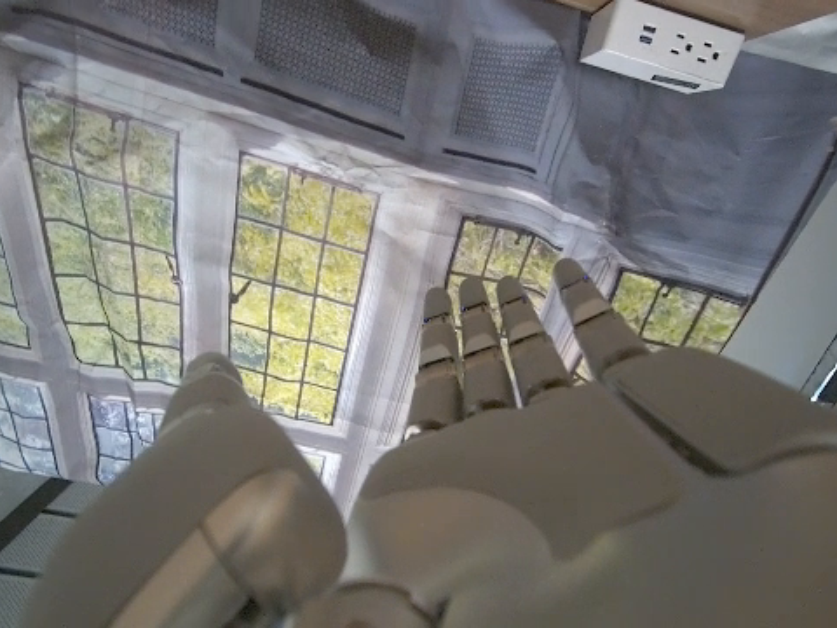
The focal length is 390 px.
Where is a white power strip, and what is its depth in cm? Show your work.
Pixel: (653, 44)
Opposite edges: (589, 25), (731, 68)
Apparent size = √((731 - 589)² + (68 - 25)²) = 148 px
Actual size ≈ 15.2 cm
Depth = focal length × actual size / apparent size = 390 × 15.2 / 148 = 40.1 cm
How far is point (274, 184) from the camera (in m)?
0.472
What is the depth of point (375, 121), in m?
0.472
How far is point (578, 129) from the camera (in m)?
0.472
